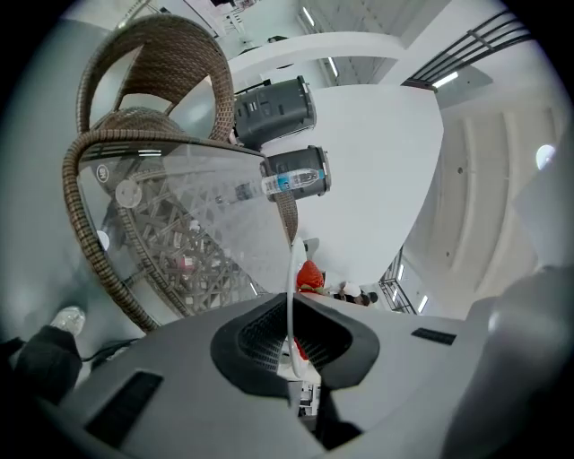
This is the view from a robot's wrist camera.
The distance from the camera to the spot at pixel [206, 273] comes out to 0.18 metres.
Looking at the spot at pixel [334, 255] and the spot at pixel [369, 167], the one further back is the spot at pixel [334, 255].
From where the picture was taken, the spot at pixel [285, 143] is about 1.71 metres away.
Looking through the camera, the spot at pixel [372, 164] is about 1.68 metres away.
As the crow flies, the spot at pixel [321, 123] to the spot at pixel [285, 143] is 0.58 metres.
